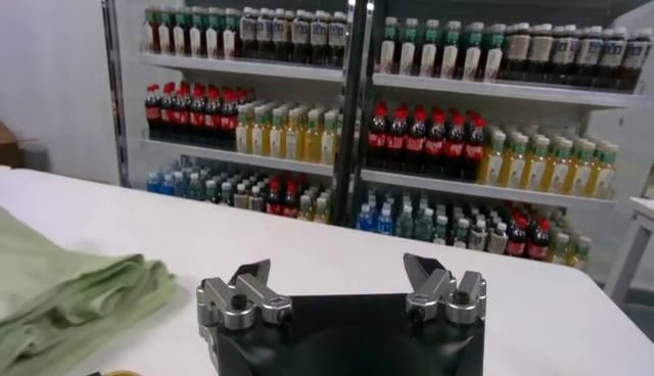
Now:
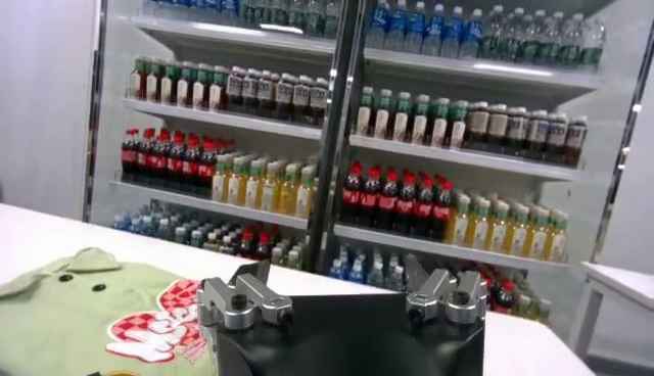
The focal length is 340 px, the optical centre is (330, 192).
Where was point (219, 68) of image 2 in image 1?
[230, 11]
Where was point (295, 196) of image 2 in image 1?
[320, 143]
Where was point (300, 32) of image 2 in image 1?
out of view
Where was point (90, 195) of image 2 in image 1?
[122, 154]
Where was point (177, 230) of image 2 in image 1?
[207, 183]
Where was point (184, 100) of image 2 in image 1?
[198, 50]
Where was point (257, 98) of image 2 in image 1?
[272, 41]
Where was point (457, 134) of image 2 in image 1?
[492, 63]
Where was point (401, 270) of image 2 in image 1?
[430, 213]
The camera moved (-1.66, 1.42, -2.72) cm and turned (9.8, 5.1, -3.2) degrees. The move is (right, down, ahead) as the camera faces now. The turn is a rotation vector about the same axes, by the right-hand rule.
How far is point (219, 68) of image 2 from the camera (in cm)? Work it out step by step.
Match in image 1: (230, 11)
Lens distortion: small
Without the rotation = (230, 11) rotated by (-9.8, -5.1, 3.2) degrees = (213, 70)
Shift in x = 213 - 219 = -6 px, too small to triangulate
Depth by eye ≈ 141.3 cm
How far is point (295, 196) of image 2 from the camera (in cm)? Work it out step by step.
Match in image 1: (320, 143)
Lens distortion: small
Without the rotation = (320, 143) rotated by (-9.8, -5.1, 3.2) degrees = (291, 200)
Shift in x = 291 - 295 = -4 px, too small to triangulate
Depth by eye ≈ 137.8 cm
